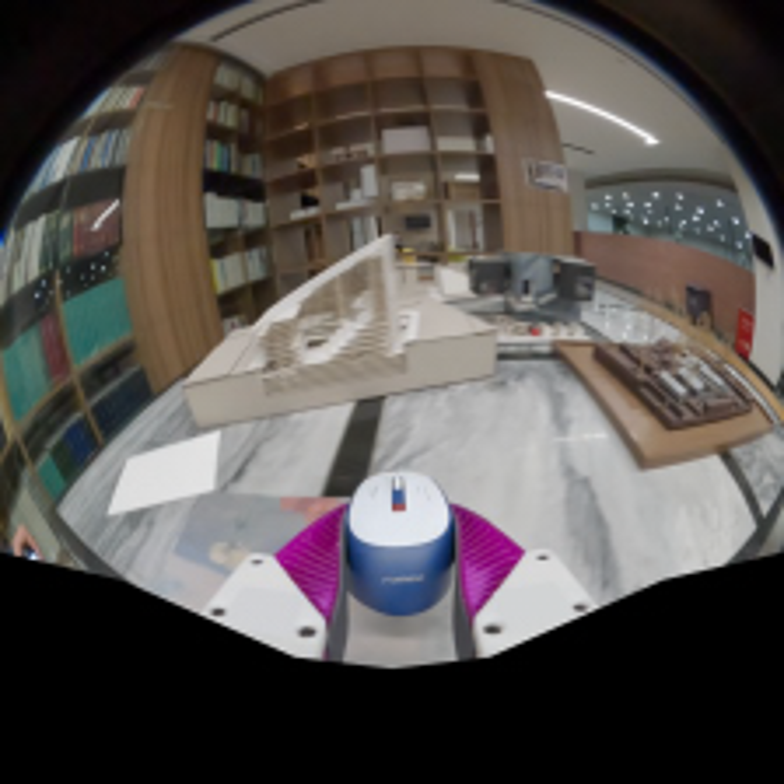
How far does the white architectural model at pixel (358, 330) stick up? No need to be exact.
8 inches
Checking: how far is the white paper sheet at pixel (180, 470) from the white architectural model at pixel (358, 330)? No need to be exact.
14 inches
